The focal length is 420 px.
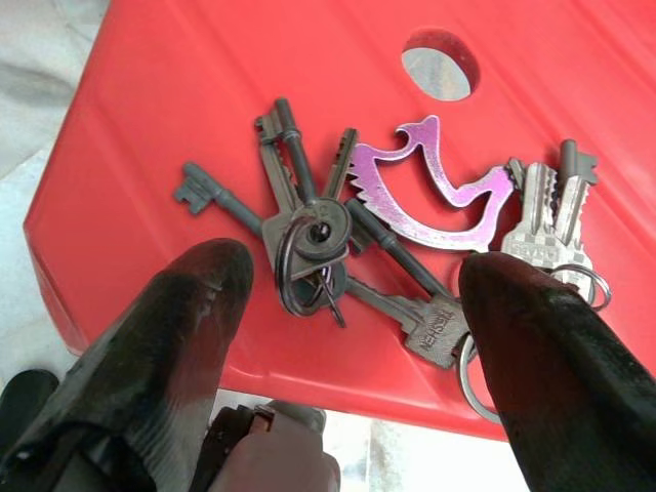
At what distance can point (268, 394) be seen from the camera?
0.402 ft

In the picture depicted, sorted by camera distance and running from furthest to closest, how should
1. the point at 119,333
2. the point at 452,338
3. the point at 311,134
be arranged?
the point at 311,134 > the point at 452,338 > the point at 119,333

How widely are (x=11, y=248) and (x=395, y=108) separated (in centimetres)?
60.5

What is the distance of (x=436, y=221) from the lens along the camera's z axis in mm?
137

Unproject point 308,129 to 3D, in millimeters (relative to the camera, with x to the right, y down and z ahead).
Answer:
(-7, -39, 144)

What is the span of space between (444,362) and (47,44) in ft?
2.53

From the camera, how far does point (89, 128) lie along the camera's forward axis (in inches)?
5.44

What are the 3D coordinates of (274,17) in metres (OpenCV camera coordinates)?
(-0.020, -0.084, 0.155)

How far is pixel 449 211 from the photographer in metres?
0.14

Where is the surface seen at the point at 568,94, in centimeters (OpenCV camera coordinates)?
(9.4, -5.7, 15.9)

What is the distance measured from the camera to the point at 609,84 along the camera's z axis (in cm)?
16.2

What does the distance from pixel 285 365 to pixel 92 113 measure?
0.11 m

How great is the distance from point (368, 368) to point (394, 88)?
0.10 meters

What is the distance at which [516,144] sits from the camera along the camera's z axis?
0.15m

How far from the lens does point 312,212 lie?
127mm

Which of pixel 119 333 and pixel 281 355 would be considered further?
pixel 281 355

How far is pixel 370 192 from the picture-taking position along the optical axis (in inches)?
5.27

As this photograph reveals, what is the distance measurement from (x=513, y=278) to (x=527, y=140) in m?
0.09

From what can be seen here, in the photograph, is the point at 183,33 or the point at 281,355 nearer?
the point at 281,355

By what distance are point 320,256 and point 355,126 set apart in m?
0.05

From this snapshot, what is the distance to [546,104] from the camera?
15.7 centimetres

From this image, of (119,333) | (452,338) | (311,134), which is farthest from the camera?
(311,134)

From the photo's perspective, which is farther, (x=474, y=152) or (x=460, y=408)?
(x=474, y=152)
